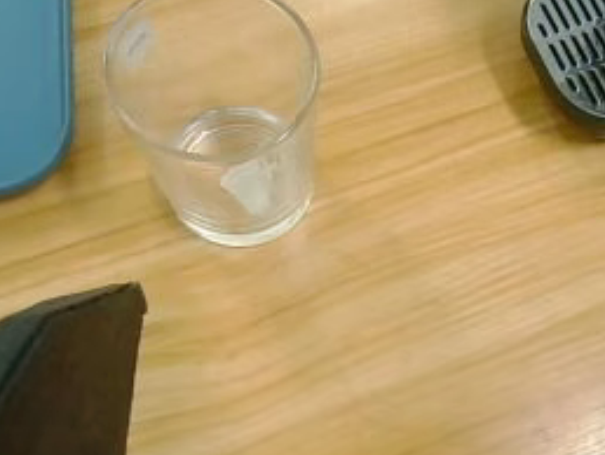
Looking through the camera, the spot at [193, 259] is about 0.313 meters away.
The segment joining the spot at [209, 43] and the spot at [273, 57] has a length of 0.027 meters.
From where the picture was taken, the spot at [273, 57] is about 0.321 meters away.
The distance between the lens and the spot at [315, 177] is 0.329 meters.
